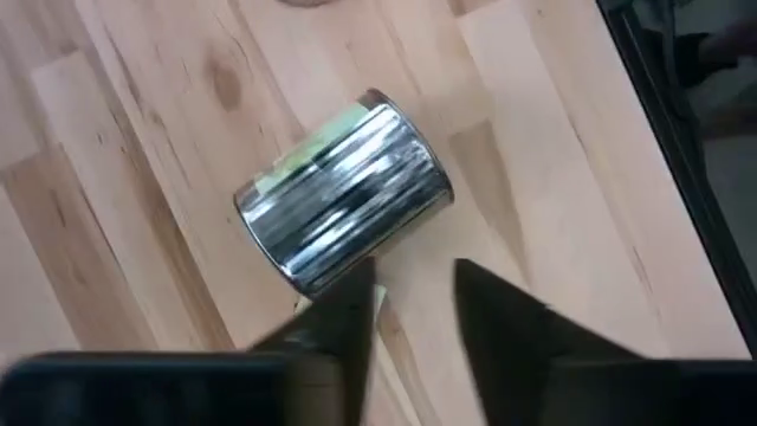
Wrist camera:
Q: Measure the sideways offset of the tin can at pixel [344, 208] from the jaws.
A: left 2.7 centimeters
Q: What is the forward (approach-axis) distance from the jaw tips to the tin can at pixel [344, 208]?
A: roughly 7.1 centimeters
